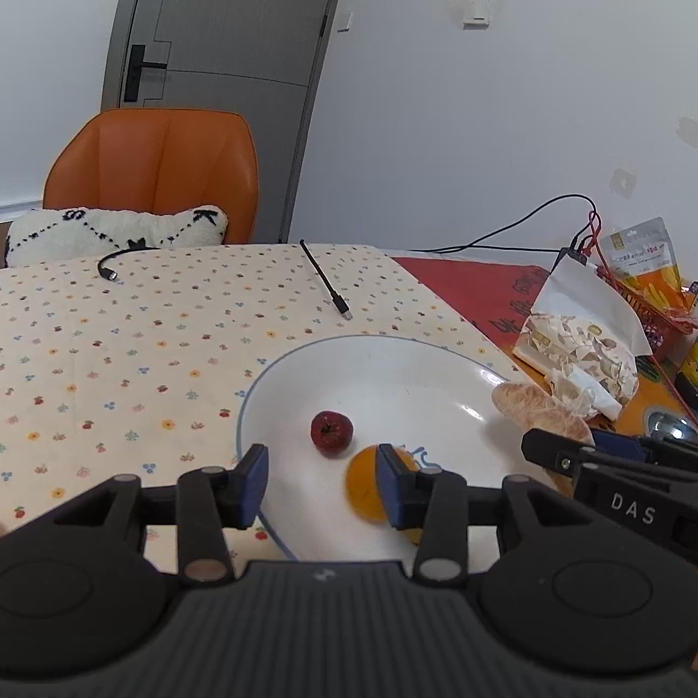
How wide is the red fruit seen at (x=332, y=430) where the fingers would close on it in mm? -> 25 mm.
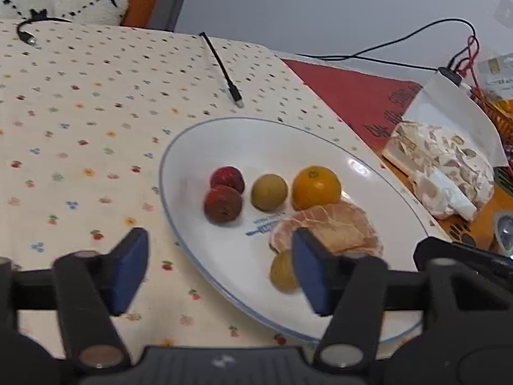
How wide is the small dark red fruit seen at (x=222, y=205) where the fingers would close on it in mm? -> 27 mm.
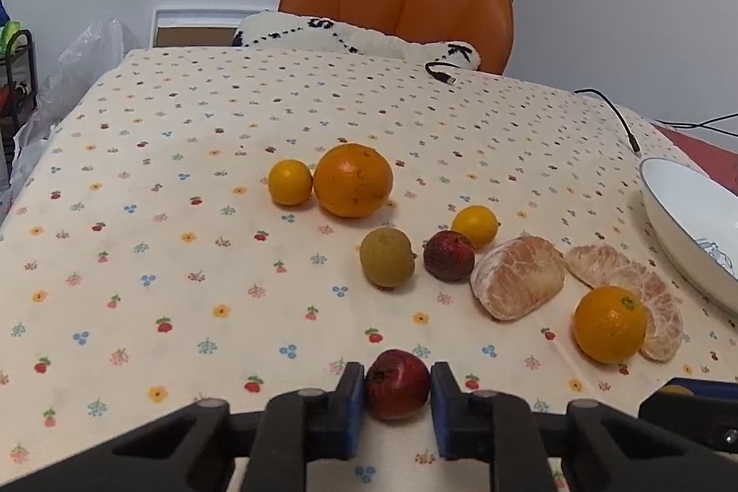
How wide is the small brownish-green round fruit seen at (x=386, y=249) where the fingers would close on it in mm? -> 24 mm.
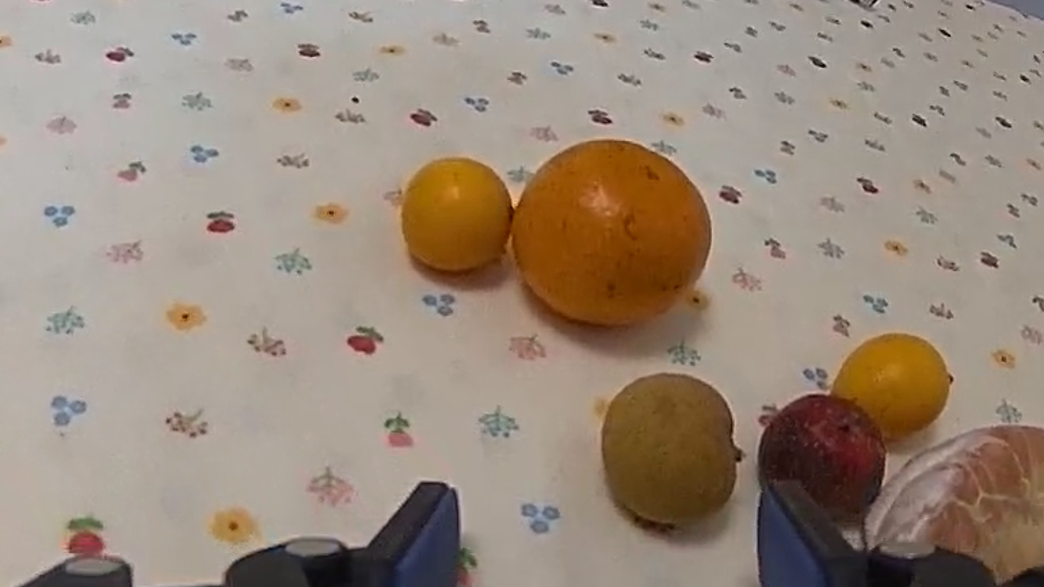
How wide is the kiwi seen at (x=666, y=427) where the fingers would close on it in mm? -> 24 mm.
